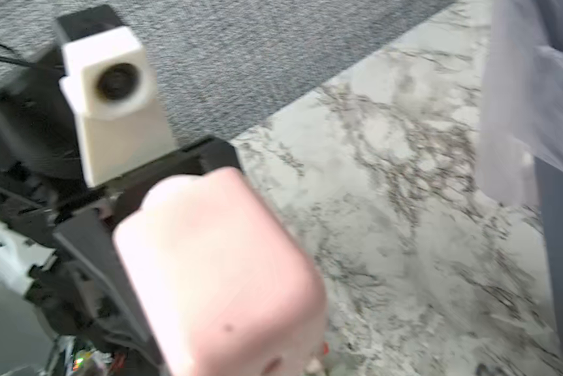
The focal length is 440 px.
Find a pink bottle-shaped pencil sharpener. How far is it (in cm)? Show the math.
Position in the image: (222, 274)
Endpoints: (149, 324), (305, 254)
Size in the image = √((305 - 149)² + (324 - 254)²) = 171 px
Physical size ≈ 5.1 cm
Distance from the camera = focal length × physical size / size in the image = 440 × 5.1 / 171 = 13.1 cm
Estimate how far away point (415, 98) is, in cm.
67.0
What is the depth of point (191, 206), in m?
0.152
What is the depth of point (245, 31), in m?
0.781
